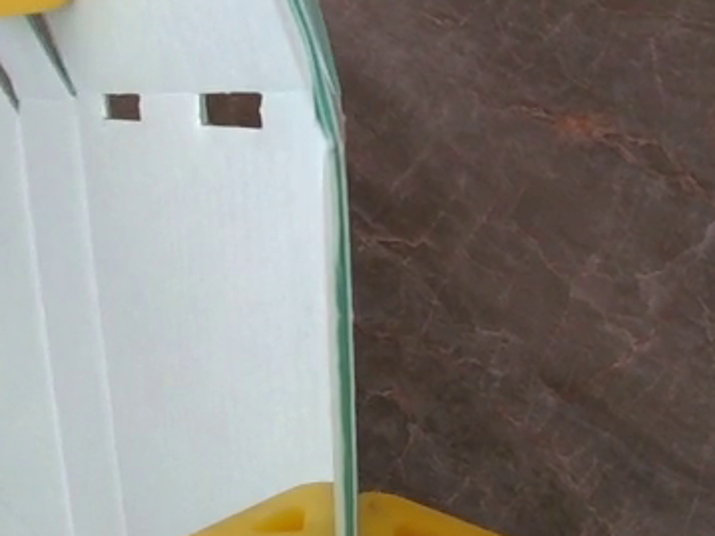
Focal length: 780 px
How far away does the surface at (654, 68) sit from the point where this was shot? 29.3 centimetres
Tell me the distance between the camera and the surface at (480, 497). 28.2 centimetres
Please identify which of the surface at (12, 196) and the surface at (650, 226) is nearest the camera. the surface at (12, 196)
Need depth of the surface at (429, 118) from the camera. 30.9 centimetres
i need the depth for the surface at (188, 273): 13.6 centimetres
